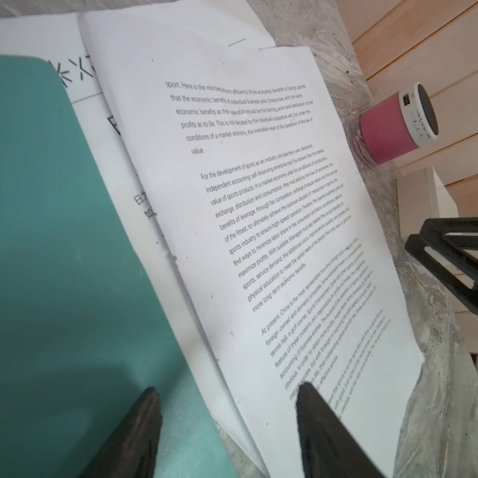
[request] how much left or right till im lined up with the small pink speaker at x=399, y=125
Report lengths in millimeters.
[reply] Around 182 millimeters to the right.
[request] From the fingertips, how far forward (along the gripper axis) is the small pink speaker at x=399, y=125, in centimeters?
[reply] 24 centimeters more.
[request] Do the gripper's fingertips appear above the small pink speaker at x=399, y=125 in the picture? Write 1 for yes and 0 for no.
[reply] 0.
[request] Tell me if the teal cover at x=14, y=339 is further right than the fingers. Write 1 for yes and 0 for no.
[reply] 0
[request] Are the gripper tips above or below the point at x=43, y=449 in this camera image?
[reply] In the camera image, the gripper tips are above the point at x=43, y=449.
